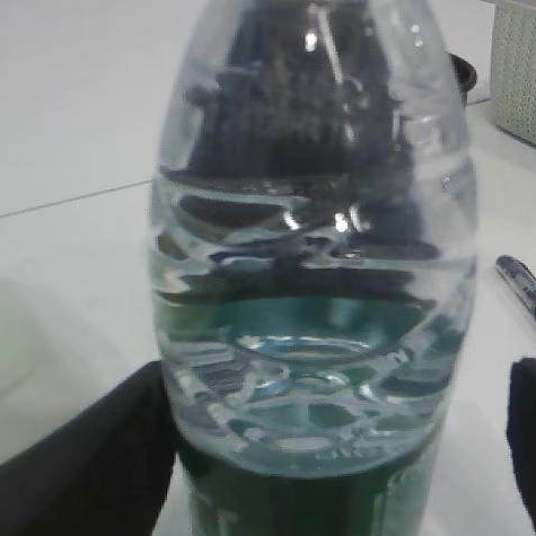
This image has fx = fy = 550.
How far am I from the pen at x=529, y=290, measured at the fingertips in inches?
roughly 6.6 inches
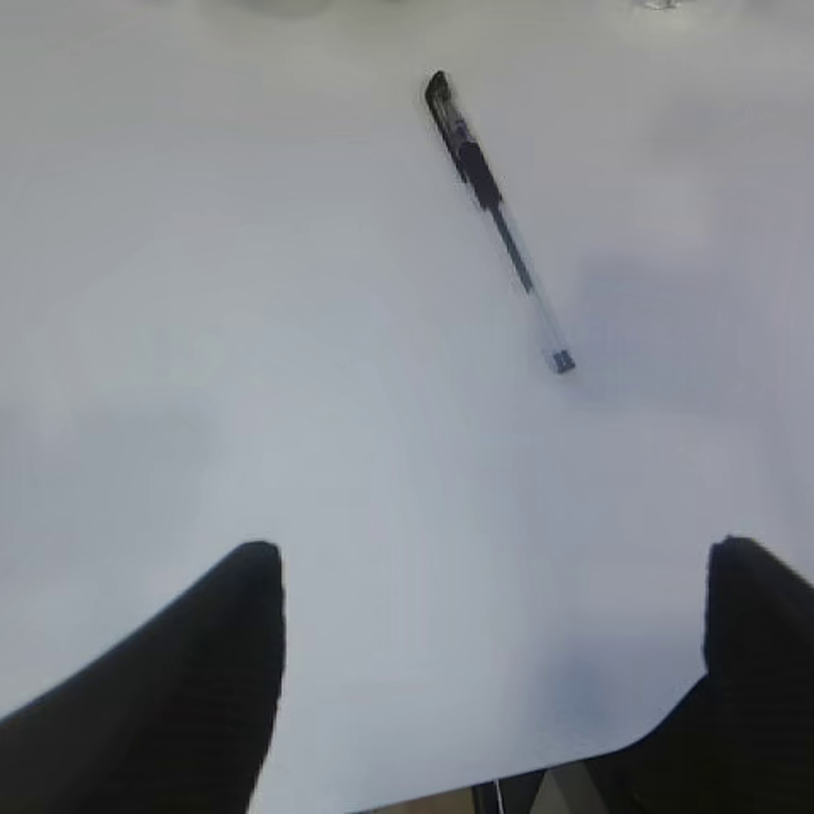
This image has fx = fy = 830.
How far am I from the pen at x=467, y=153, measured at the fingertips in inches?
roughly 11.5 inches
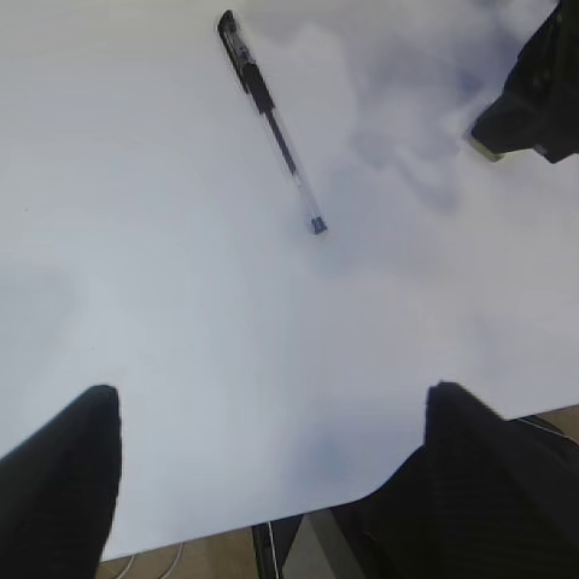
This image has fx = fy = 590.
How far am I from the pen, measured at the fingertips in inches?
roughly 11.8 inches
